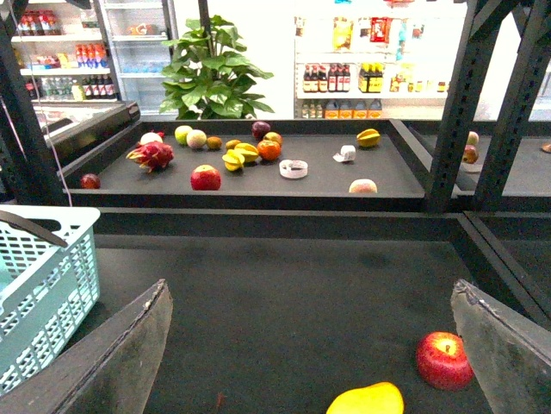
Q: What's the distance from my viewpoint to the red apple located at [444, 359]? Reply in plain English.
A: The camera sees the red apple located at [444, 359] at a depth of 49.3 cm.
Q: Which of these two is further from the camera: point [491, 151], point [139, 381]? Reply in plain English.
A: In this photo, of point [491, 151] and point [139, 381], the more distant one is point [491, 151].
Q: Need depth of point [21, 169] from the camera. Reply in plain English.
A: The camera is separated from point [21, 169] by 80.9 cm.
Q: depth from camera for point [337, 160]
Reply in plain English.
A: Point [337, 160] has a depth from the camera of 128.1 cm.
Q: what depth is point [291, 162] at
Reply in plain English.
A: From where the picture was taken, point [291, 162] is about 120.3 cm away.
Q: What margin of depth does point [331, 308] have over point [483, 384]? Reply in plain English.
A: The range offset of point [331, 308] beyond point [483, 384] is 57.6 cm.
